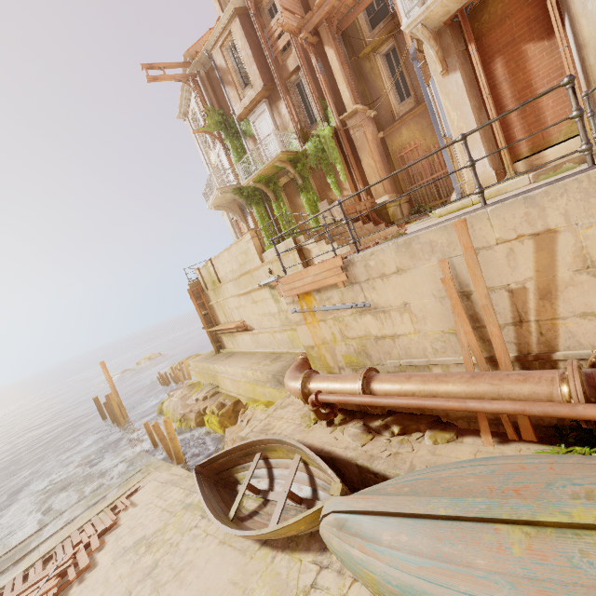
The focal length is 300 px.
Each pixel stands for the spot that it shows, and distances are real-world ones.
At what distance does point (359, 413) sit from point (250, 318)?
10.4 meters

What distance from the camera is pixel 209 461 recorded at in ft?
26.0

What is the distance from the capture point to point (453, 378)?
4.24 m

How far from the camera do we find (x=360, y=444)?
5.56 metres

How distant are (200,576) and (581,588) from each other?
5.98 metres

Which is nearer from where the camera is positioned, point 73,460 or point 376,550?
point 376,550

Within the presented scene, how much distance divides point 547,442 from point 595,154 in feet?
16.0

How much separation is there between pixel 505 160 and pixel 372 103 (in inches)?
379

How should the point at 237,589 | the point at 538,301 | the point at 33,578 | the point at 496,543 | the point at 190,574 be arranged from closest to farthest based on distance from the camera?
the point at 496,543 → the point at 538,301 → the point at 237,589 → the point at 190,574 → the point at 33,578

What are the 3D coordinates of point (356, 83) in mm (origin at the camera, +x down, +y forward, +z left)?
(-10580, 14688, -2869)

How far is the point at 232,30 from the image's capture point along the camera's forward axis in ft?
52.5

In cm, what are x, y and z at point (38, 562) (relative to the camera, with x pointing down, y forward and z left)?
(889, 1000, 870)

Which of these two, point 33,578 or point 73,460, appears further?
point 73,460

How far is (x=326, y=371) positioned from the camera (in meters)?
6.68

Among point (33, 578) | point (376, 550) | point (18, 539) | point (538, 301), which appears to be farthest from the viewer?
point (18, 539)

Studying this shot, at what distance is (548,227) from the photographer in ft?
11.4

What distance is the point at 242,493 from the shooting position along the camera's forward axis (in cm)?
661

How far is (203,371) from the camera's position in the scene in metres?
18.7

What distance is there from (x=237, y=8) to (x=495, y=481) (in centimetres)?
2149

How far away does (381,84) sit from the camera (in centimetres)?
1434

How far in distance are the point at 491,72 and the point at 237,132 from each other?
49.1ft

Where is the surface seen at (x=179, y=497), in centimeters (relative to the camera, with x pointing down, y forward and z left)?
(640, 955, 380)

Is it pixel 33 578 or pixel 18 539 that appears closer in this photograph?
pixel 33 578
